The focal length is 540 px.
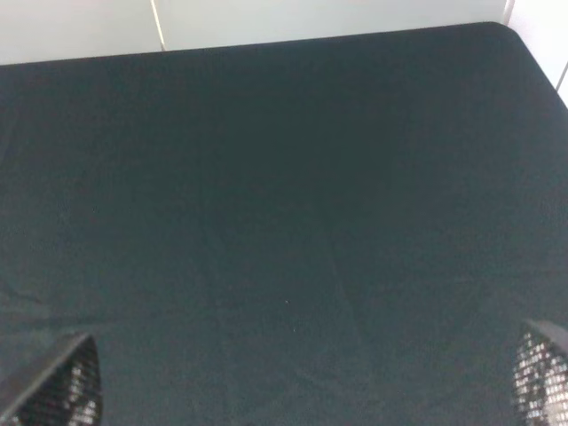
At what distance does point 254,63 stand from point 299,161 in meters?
0.169

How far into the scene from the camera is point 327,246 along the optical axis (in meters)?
0.442

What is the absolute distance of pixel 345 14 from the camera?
63.2 cm

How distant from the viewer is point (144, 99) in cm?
57.5

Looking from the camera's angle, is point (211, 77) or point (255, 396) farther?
point (211, 77)

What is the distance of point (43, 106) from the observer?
57.0cm

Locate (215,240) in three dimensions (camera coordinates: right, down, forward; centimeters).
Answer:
(-5.9, 2.1, 44.8)

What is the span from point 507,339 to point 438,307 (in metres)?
0.050

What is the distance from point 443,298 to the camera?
1.339ft

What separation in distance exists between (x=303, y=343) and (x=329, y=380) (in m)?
0.032

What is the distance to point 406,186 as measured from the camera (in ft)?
1.595

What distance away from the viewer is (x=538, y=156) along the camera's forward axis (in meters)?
0.509

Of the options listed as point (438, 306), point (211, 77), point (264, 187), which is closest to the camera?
point (438, 306)

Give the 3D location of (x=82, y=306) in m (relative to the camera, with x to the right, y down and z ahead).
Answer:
(-0.152, 0.068, 0.406)

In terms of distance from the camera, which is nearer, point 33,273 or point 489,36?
point 33,273

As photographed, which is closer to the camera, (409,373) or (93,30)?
(409,373)

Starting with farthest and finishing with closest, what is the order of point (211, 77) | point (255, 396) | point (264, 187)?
1. point (211, 77)
2. point (264, 187)
3. point (255, 396)

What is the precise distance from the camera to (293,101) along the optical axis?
1.868 feet

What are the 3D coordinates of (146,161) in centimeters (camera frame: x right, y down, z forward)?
(-13.1, -5.1, 51.2)

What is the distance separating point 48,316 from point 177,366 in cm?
10.8

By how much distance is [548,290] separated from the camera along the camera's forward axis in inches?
16.23

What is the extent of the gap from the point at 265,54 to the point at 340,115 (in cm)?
13.7

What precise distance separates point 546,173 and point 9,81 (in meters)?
0.560
